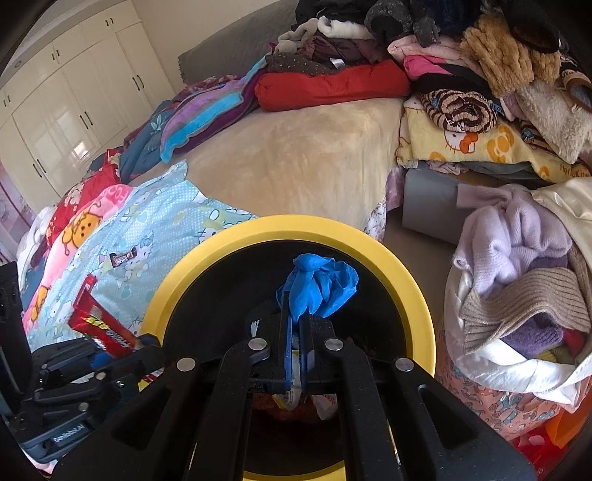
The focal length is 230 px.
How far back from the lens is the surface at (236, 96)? ~27.6 in
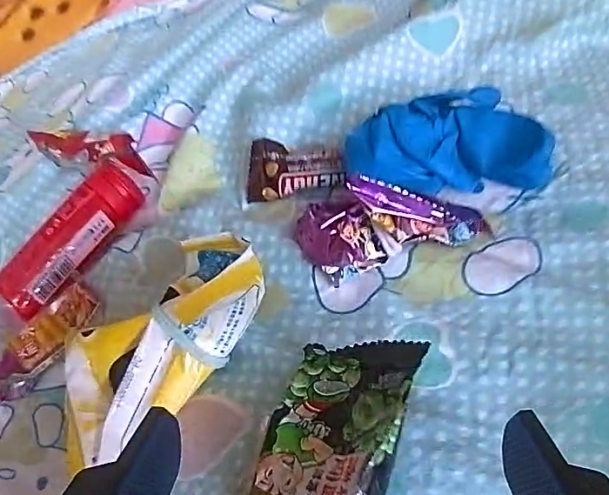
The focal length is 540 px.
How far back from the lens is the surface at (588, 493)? ~2.9 in
